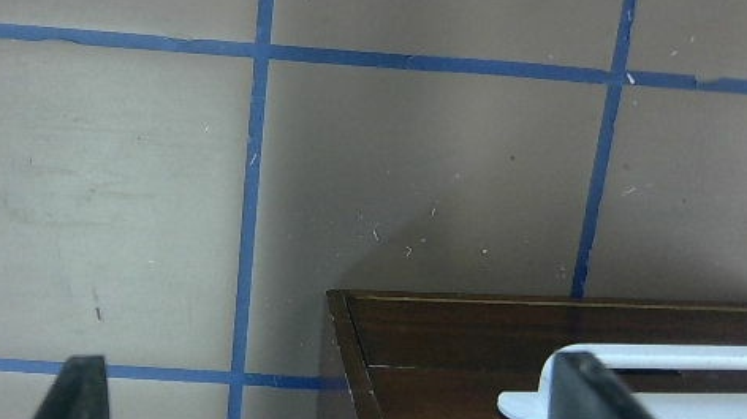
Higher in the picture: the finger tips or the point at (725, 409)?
The finger tips are higher in the picture.
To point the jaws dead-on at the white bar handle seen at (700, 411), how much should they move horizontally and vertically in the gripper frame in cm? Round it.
Go 20 cm to the right and 13 cm down.
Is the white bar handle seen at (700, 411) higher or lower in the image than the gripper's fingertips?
In the image, the white bar handle seen at (700, 411) appears lower than the gripper's fingertips.
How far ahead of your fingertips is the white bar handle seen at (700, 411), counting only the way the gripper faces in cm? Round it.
About 21 cm along the axis.
